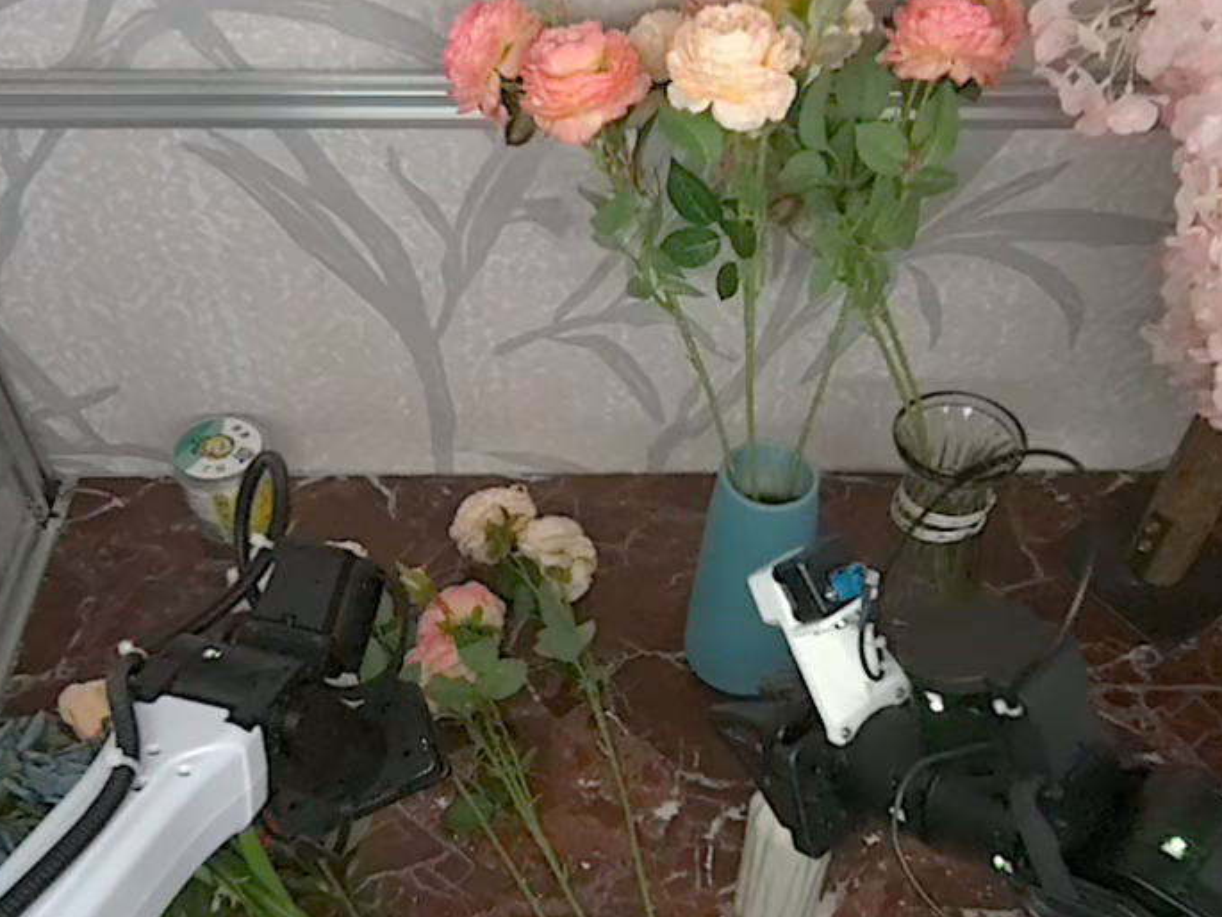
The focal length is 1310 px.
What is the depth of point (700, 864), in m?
0.981
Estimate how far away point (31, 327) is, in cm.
112.9
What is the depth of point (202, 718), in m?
0.586
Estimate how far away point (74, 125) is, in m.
0.993
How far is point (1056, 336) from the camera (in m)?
1.162
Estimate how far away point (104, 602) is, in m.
1.149
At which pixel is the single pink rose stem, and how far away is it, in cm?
(957, 29), 78.8 cm
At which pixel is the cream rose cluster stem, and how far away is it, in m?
(751, 70), 0.716 m
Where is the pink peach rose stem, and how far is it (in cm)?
(514, 57), 80.0 cm
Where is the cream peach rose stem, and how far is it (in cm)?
(873, 190), 85.7 cm
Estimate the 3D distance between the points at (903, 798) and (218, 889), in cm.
48.5
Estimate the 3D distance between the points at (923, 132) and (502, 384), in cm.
47.2
